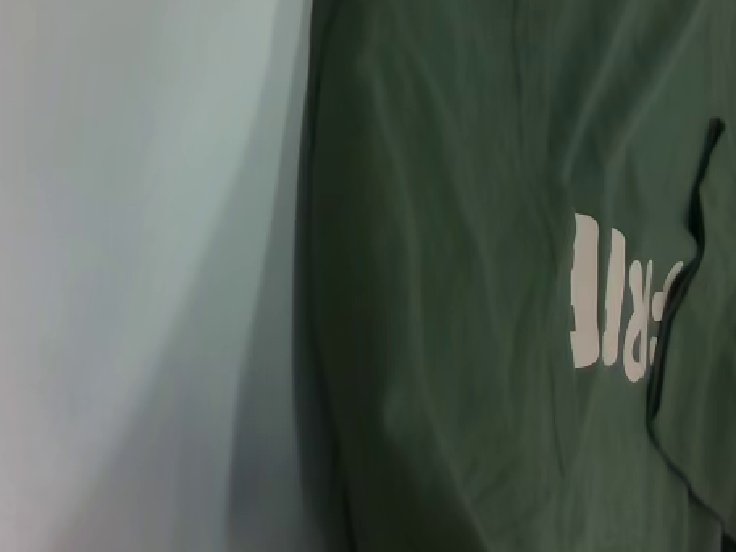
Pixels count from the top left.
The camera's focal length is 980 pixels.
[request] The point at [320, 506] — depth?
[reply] 21.5cm
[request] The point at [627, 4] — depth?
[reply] 37.0cm
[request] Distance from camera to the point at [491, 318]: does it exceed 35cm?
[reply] no
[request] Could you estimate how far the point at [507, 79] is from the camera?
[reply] 28.1cm
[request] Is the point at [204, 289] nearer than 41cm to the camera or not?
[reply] yes
